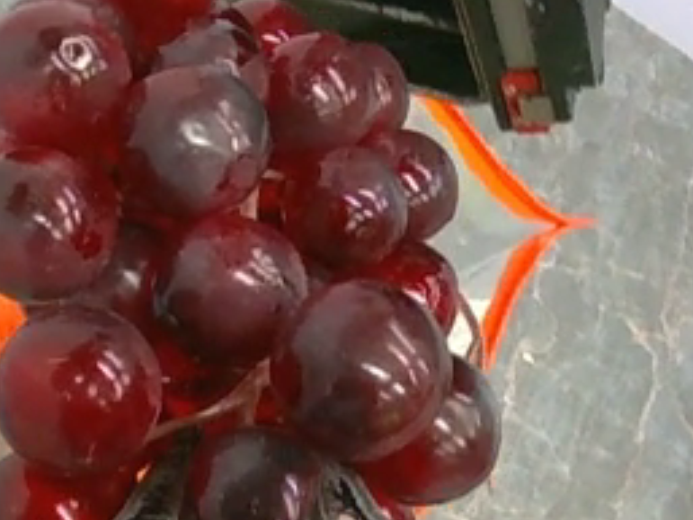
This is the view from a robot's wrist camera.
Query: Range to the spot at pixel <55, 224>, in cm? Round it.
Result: 12
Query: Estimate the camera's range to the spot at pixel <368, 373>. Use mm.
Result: 114
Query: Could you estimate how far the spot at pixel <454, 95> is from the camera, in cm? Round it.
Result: 24
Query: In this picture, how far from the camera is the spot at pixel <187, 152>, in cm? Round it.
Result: 12
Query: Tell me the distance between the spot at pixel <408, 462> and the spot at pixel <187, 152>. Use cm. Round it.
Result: 5
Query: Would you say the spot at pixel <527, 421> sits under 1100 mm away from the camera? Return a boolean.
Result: true
